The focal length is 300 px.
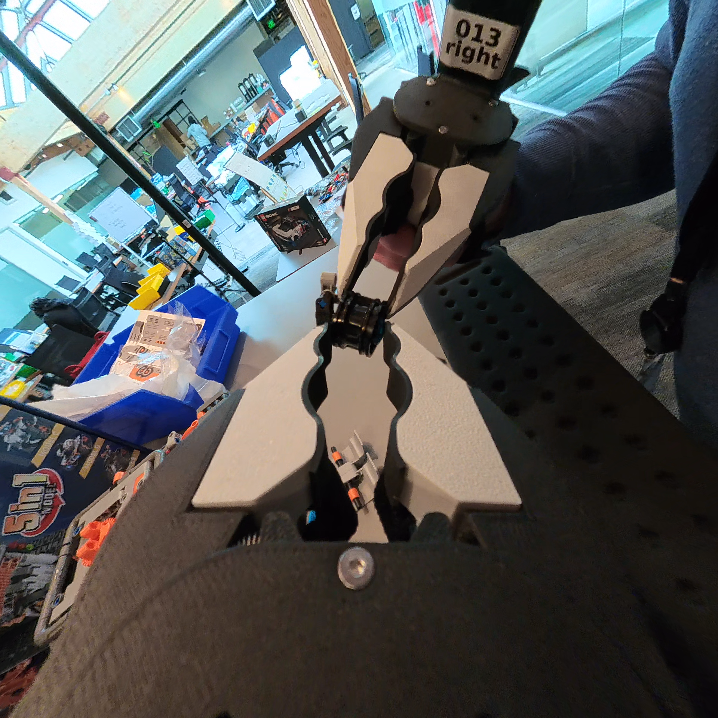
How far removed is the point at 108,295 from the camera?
4.56 m

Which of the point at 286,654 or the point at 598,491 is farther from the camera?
the point at 598,491

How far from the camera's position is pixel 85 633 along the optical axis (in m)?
0.04

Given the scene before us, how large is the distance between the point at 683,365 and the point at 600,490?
8.9cm

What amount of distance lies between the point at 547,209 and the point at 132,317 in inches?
113.70

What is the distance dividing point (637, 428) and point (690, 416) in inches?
1.11

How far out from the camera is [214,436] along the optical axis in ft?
0.26

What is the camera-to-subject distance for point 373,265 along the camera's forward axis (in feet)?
1.49

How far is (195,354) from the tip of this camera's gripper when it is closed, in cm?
35.3

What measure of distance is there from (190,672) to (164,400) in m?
0.40

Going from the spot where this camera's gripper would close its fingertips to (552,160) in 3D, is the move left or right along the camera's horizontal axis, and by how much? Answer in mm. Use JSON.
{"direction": "right", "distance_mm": 156}

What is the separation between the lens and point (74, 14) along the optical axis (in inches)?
177.28

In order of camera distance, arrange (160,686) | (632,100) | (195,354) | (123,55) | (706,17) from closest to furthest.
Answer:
(160,686) → (706,17) → (632,100) → (195,354) → (123,55)

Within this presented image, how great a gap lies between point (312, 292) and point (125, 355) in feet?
1.13

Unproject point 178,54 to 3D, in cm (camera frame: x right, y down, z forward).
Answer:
(-298.1, -501.6, 496.7)

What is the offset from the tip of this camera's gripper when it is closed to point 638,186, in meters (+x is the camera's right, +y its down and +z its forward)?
(0.240, -0.133, 0.108)

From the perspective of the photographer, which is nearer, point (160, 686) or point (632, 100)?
point (160, 686)

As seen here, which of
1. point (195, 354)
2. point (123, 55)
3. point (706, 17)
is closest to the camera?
point (706, 17)

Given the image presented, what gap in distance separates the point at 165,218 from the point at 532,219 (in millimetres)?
3590

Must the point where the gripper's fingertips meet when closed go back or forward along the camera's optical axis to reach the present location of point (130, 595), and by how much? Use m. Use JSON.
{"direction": "back", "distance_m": 0.102}

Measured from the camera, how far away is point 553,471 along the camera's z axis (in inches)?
2.71

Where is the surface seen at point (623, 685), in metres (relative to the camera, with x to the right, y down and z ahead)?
(0.034, 0.042, 0.038)

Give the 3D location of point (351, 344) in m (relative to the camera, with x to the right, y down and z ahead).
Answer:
(-0.004, -0.007, 0.149)

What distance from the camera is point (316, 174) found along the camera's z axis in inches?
162.90

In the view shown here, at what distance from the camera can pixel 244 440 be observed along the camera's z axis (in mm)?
76

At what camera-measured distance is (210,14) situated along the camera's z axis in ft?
15.69

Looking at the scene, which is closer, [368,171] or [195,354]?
[368,171]
